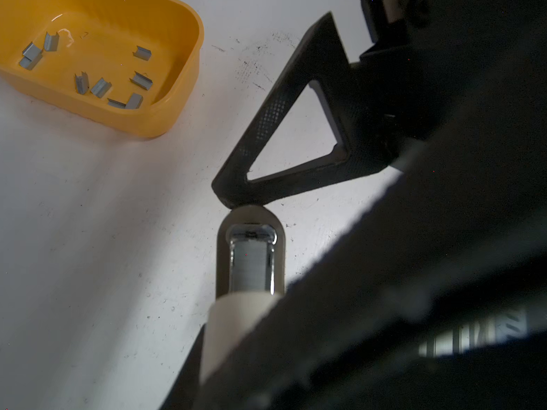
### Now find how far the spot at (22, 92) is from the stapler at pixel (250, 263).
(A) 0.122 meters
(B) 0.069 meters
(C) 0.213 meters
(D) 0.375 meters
D

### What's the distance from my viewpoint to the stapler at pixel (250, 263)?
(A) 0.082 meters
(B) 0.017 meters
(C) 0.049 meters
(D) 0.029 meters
A

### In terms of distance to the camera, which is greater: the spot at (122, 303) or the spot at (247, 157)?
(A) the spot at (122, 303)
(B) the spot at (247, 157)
A

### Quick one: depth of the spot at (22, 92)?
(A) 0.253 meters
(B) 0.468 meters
A

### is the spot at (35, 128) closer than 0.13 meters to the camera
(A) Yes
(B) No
B

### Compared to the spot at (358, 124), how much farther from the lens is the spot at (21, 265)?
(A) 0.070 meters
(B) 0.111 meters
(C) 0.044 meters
B

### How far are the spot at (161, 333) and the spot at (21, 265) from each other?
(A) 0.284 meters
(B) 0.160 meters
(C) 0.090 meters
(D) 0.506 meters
B

